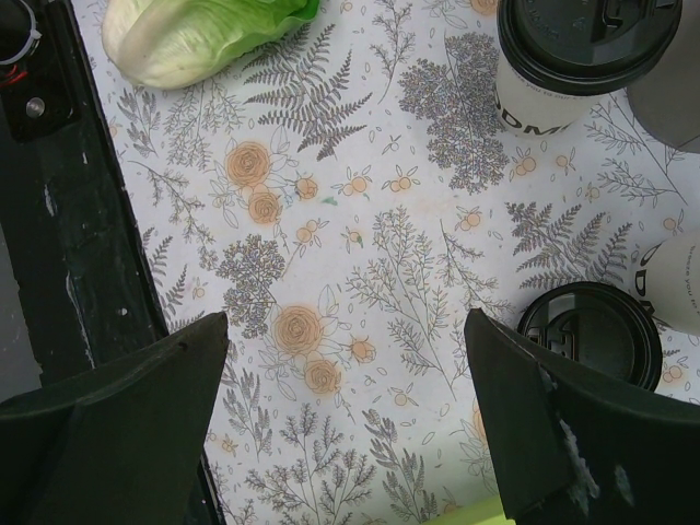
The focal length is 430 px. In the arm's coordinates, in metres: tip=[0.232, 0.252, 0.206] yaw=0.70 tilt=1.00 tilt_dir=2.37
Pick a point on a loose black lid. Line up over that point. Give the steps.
Loose black lid: pixel (591, 331)
Spot straight below the gripper: (387, 320)
Error right in the picture ≈ 0.143 m
Error up in the picture ≈ -0.008 m
Picture right, in the arm's axes = (cos(yaw), sin(yaw)) = (cos(0.70), sin(0.70)) = (0.765, 0.644)
Picture up, in the arm's axes = (-sin(yaw), cos(yaw)) = (-0.644, 0.765)
Move = error right × picture right + error up × picture up = 0.143 × (0.765, 0.644) + (-0.008) × (-0.644, 0.765) = (0.115, 0.086) m
Goal = tip + move = (0.232, 0.252) + (0.115, 0.086) = (0.347, 0.338) m
Distance to move = √(0.115² + 0.086²) = 0.144 m
Lined up before moving (within 0.02 m)? 0.144 ≥ 0.02, so no
